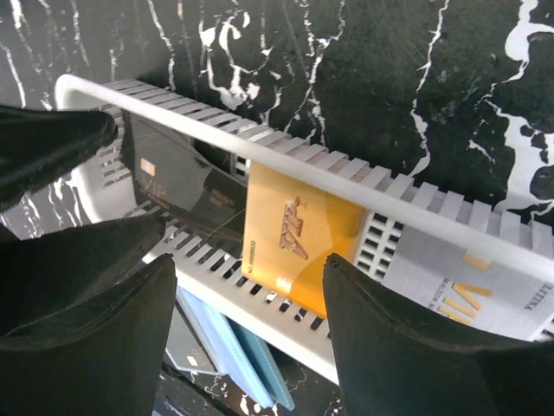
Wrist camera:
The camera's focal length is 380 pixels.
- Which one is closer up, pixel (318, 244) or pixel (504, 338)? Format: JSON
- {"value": "pixel (504, 338)"}
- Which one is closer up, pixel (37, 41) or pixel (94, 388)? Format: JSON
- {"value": "pixel (94, 388)"}
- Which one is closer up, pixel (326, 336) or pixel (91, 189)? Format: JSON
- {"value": "pixel (326, 336)"}
